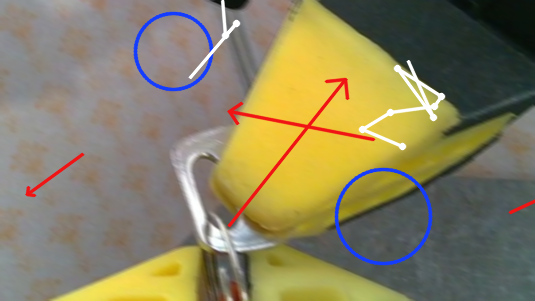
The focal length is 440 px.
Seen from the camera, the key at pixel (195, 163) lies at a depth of 8 cm.
